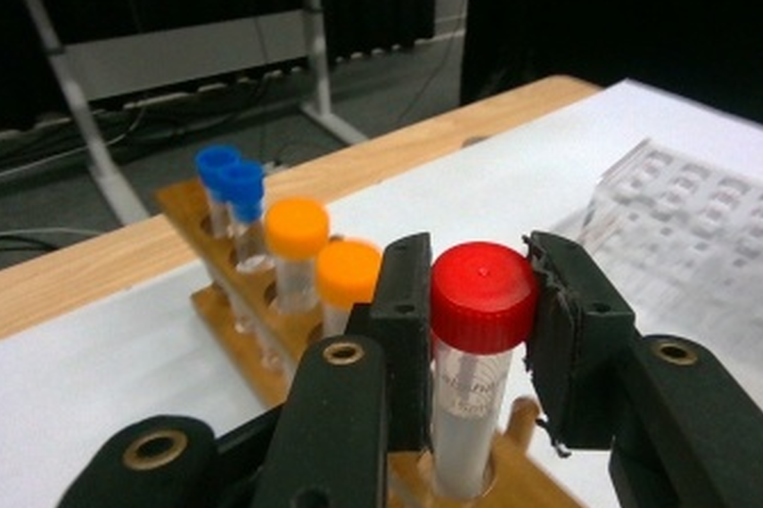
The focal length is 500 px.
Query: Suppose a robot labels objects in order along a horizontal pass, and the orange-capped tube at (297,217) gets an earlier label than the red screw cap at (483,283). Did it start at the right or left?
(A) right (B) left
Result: (B)
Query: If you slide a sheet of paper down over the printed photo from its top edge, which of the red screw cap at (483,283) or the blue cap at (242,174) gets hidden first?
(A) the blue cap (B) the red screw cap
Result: (A)
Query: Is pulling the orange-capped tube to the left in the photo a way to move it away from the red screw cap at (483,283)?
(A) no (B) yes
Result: (B)
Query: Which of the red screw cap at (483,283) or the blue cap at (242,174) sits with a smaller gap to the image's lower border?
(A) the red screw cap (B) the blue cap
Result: (A)
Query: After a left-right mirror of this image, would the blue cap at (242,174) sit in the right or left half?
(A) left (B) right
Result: (B)
